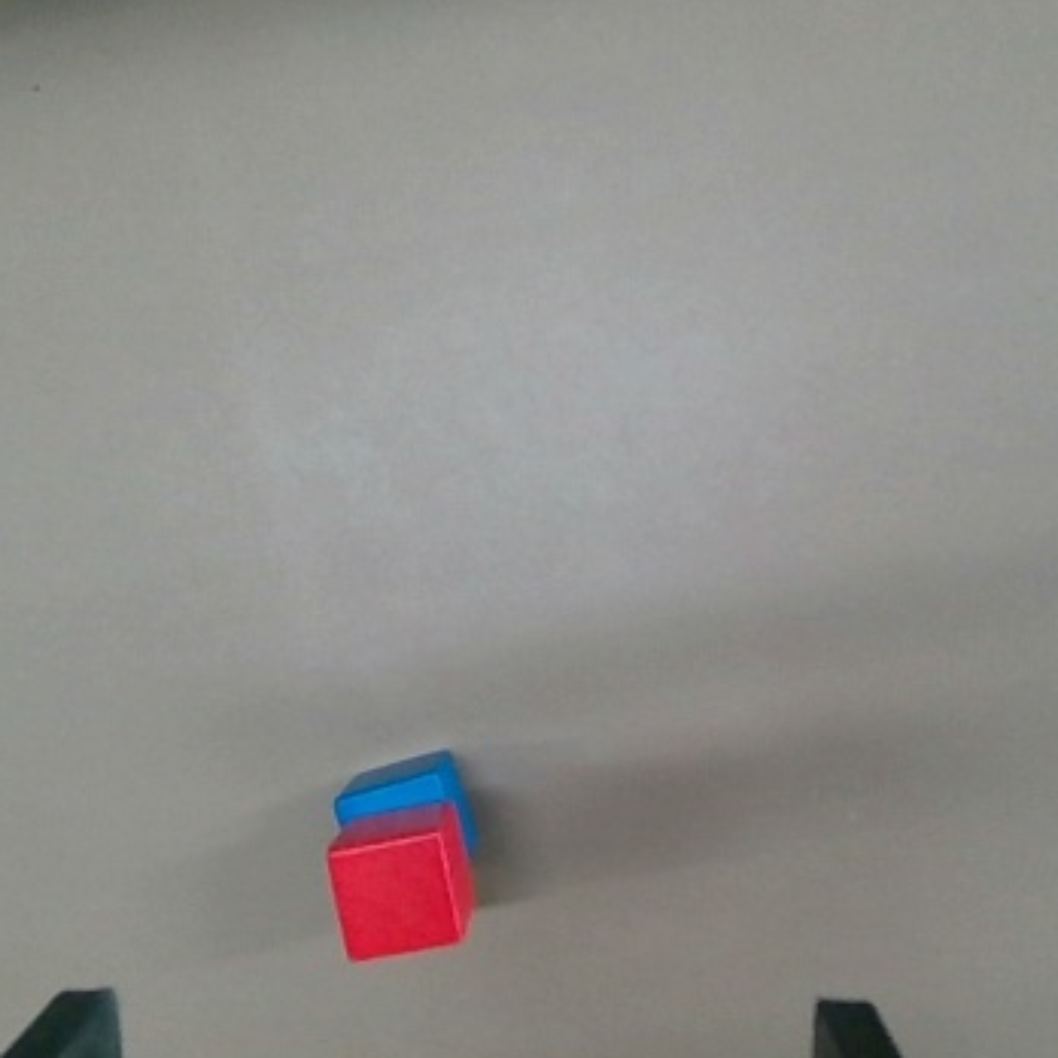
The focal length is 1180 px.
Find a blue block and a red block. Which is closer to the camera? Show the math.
Blue block: at (421, 779), depth ≈ 52.7 cm
Red block: at (402, 877), depth ≈ 47.5 cm
Compare the depths: 47.5 < 52.7
Closer to the camera: red block
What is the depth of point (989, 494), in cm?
55.3
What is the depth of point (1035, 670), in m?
0.559
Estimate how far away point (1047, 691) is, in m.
0.559
